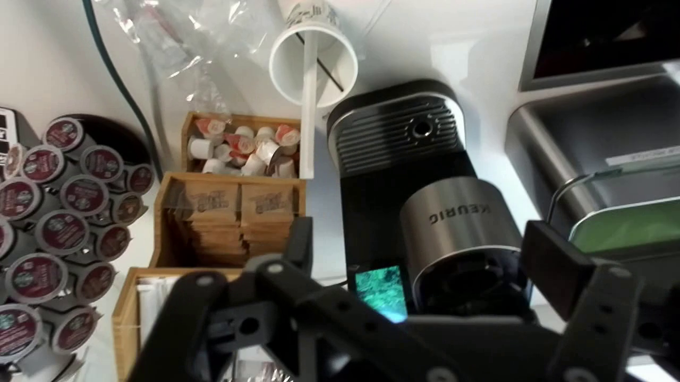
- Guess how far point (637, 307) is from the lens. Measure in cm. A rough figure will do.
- 9 cm
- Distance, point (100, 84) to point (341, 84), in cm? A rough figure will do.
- 34 cm
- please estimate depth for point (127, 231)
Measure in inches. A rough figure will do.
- 20 in
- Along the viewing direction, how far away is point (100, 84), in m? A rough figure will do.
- 0.52 m
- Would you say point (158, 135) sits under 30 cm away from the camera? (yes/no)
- No
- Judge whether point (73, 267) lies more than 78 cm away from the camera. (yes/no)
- No
